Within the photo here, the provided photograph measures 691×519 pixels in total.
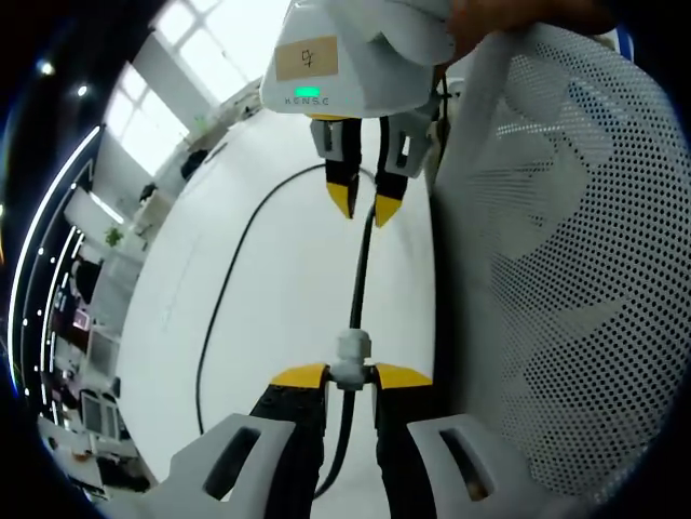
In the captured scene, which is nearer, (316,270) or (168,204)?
(316,270)

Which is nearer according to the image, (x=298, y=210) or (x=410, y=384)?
(x=410, y=384)

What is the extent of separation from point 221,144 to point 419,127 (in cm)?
138.2

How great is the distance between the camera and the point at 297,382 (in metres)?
0.09

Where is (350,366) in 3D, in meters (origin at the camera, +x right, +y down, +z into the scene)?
(0.001, 0.049, 0.100)

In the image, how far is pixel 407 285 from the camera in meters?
0.23

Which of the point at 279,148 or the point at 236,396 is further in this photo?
the point at 279,148

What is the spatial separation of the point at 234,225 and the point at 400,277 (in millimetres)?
380

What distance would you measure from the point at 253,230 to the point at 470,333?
1.270 ft

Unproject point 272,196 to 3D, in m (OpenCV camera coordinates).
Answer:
(-0.156, -0.135, 0.434)

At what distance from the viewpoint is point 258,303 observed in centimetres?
30.7

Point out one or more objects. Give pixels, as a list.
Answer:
- black cable [363, 254]
- white cable gland [352, 348]

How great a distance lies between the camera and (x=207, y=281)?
15.56 inches

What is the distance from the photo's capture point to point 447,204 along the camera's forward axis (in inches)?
9.40

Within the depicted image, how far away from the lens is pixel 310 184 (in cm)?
39.4

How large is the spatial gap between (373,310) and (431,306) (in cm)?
6.1

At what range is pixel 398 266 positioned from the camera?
0.25m

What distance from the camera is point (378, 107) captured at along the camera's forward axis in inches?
2.55
